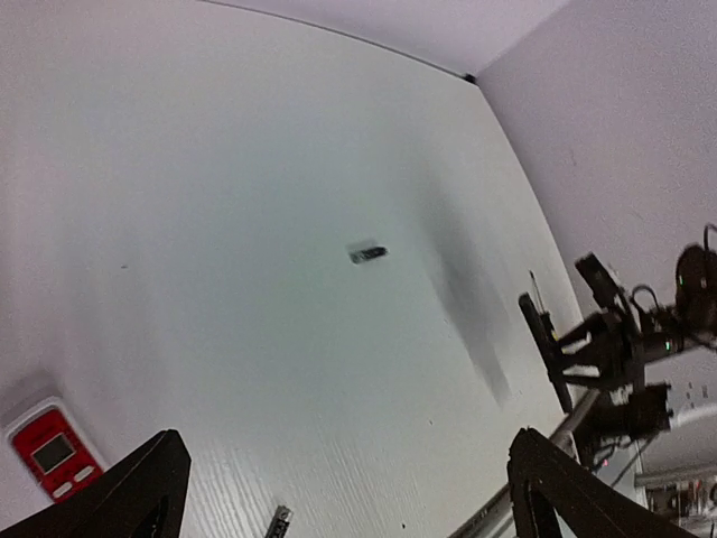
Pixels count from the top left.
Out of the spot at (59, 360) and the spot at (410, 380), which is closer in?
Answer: spot at (59, 360)
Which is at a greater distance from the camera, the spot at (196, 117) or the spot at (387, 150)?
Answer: spot at (387, 150)
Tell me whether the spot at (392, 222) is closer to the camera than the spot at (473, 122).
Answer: Yes.
